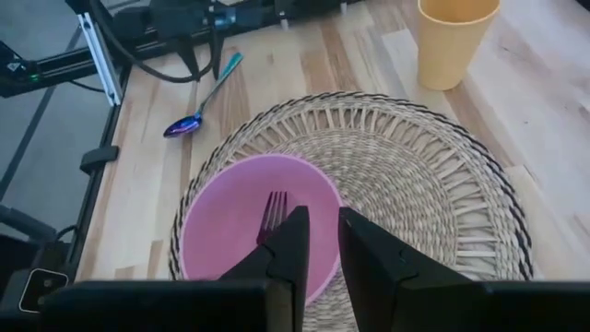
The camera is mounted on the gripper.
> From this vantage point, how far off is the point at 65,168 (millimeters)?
~468 millimeters
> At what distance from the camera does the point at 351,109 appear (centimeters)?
~40.4 centimeters
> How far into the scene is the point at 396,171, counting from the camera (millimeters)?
~341 millimeters
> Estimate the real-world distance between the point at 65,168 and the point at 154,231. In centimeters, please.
~22.4 centimeters
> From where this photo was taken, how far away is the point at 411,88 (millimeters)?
~405 millimeters
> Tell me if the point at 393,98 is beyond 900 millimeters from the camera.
No
